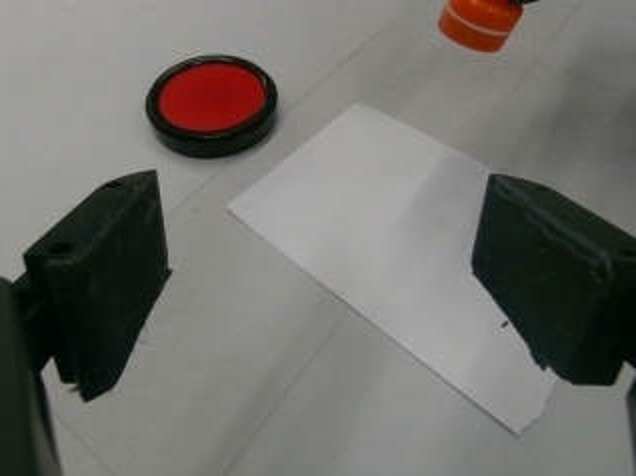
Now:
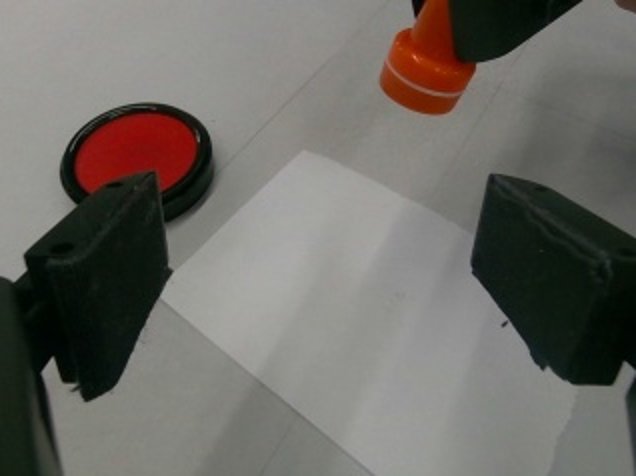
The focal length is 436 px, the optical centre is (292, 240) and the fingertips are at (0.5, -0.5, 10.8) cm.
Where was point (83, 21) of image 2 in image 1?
out of view
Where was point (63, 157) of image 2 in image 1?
[148, 95]
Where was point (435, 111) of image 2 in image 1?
[485, 47]
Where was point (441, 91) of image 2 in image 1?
[492, 29]
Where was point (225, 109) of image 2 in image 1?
[289, 65]
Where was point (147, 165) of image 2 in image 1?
[218, 109]
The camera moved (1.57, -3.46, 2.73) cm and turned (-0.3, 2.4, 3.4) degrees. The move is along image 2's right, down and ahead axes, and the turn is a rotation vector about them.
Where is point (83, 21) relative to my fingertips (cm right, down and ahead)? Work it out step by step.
Match in image 1: out of view, so can't triangulate
Depth ≈ 28.0 cm
Right of the camera ≈ -13.6 cm
Down from the camera ≈ -14.3 cm
From the fingertips = (right, down, depth) - fingertips = (-13.6, -14.3, 28.0) - (0.5, -0.5, 10.8) = (-14.1, -13.8, 17.2) cm
If I closed now, would that point be between the fingertips? no
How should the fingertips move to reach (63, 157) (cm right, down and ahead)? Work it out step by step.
Match in image 1: (148, 95)
Lens distortion: small
With the camera's turn undone = (148, 95) rotated by (0.3, -2.4, -3.4) degrees = (119, 100)
Disparity in y = 100 - 157 = -57 px
Pixels from centre = 100 - 240 = -140 px
Depth = (focal length * move down - pixels from centre * move ahead) / disparity = (436 * (-3.46) - (-140) * 2.73) / (-57) = (-1508.56 - (-382.2)) / (-57) = -1126.36 / (-57) = 19.8 cm
Right of the camera = (x - centre x) * depth / focal length = (63 - 292) * 19.8 / 436 = -10.4 cm
Down from the camera = (y - centre y) * depth / focal length = (157 - 240) * 19.8 / 436 = -3.8 cm
From the fingertips = (right, down, depth) - fingertips = (-10.4, -3.8, 19.8) - (0.5, -0.5, 10.8) = (-10.9, -3.3, 9.0) cm
If I closed now, would that point be between the fingertips? no
